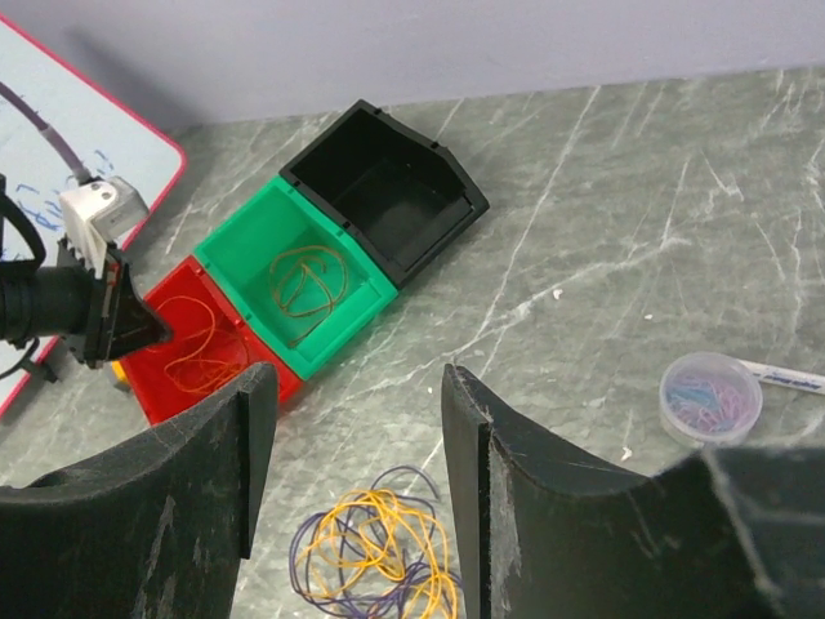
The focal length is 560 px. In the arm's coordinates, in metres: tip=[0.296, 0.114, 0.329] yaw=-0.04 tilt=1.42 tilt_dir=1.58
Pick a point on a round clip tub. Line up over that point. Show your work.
Round clip tub: pixel (709, 397)
Going straight down, the gripper lands at: (524, 544)
Error right in the image ≈ 0.139 m
Error up in the image ≈ 0.078 m
Image right, in the arm's axes = (cos(yaw), sin(yaw)) = (cos(-0.04), sin(-0.04)) = (0.999, -0.040)
Image up, in the arm's axes = (-sin(yaw), cos(yaw)) = (0.040, 0.999)
Move = error right · image right + error up · image up = 0.139 · (0.999, -0.040) + 0.078 · (0.040, 0.999) = (0.142, 0.072) m
Target = tip + move = (0.296, 0.114) + (0.142, 0.072) = (0.438, 0.186) m
Distance to move = √(0.142² + 0.072²) = 0.159 m
Lined up before moving (within 0.02 m)? 0.159 ≥ 0.02, so no
